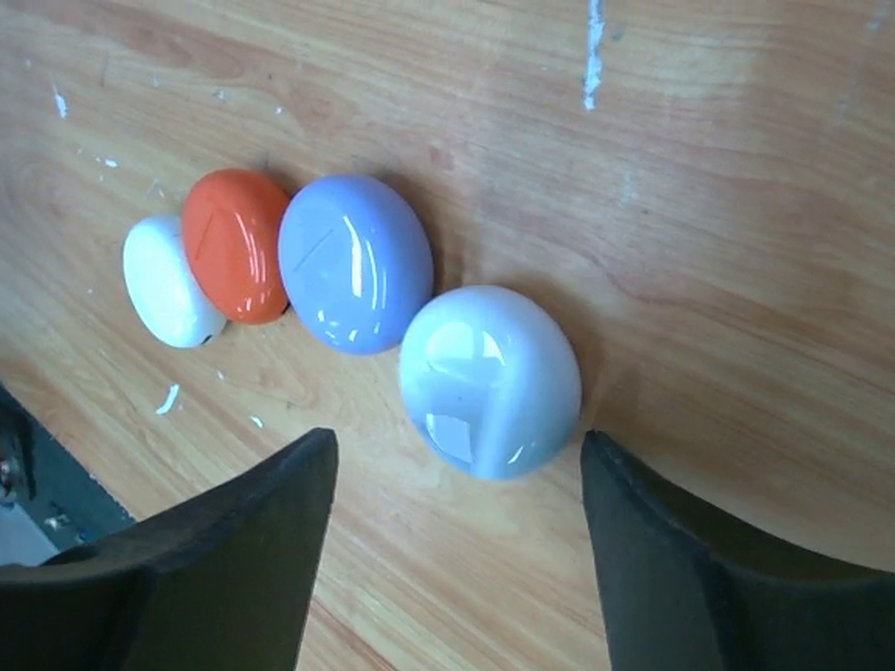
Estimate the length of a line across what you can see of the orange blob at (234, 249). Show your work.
Actual size ≈ 4.6 cm
Endpoints: (234, 319), (236, 169)
Apparent size = √((236 - 234)² + (319 - 169)²) = 150 px
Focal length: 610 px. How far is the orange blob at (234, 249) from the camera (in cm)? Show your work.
Depth = focal length × actual size / apparent size = 610 × 4.6 / 150 = 18.7 cm
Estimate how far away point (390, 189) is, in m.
0.155
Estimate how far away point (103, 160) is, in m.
0.254
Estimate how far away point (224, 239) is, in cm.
18.0
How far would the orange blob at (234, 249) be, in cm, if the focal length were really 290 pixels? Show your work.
Depth = focal length × actual size / apparent size = 290 × 4.6 / 150 = 8.9 cm
